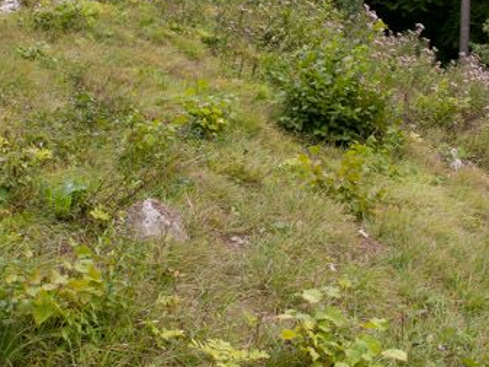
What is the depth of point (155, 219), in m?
3.543
